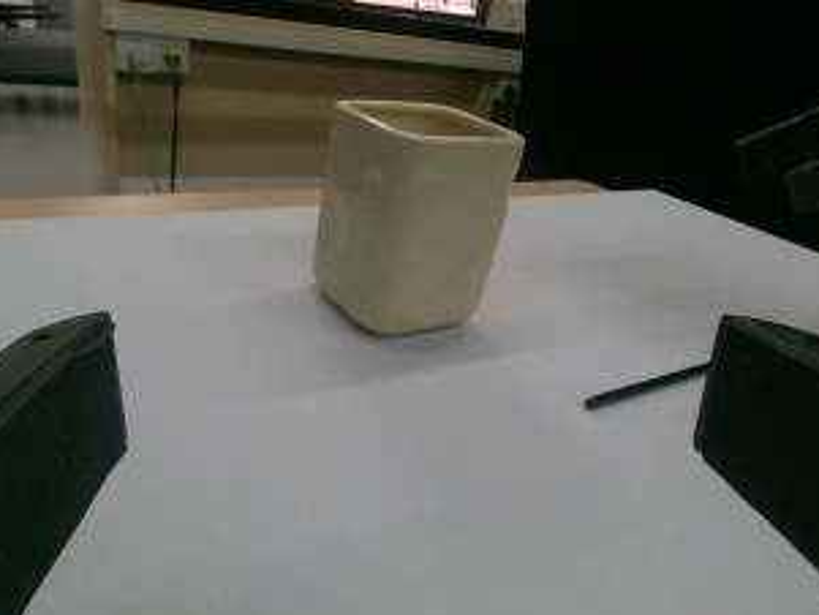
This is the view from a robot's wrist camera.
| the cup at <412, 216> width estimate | 3.9 in. |
